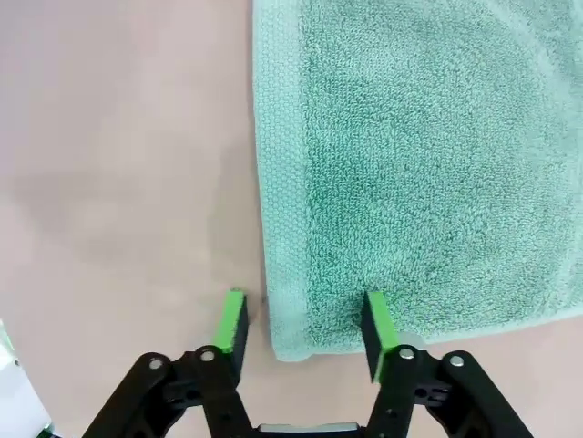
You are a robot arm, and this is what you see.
> For this image, is the spot at [333, 281] less than 10 cm away from the camera?
no
> Seen from the camera, which is farther off, the spot at [318, 196] or the spot at [58, 345]?
the spot at [58, 345]
> is the camera less than 7.3 cm away from the spot at [138, 298]
no
